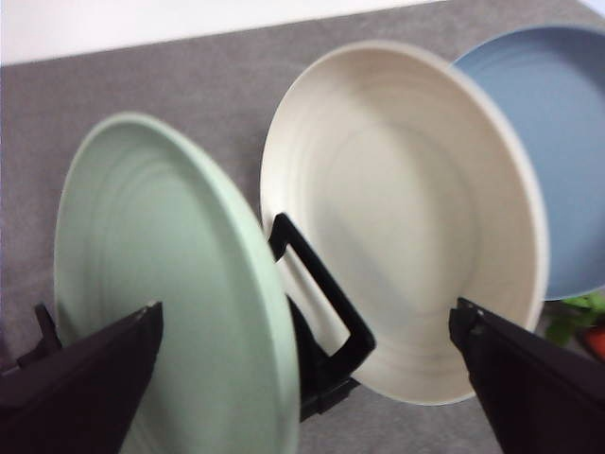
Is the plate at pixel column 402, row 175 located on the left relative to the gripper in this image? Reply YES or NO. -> NO
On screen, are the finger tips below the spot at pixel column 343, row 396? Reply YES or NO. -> NO.
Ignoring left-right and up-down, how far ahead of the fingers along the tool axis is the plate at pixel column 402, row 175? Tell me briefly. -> Roughly 0.138 meters.
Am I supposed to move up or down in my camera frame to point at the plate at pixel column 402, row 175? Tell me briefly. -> Up.
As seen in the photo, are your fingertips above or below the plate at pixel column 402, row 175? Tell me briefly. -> The fingertips appear below the plate at pixel column 402, row 175 in the photo.
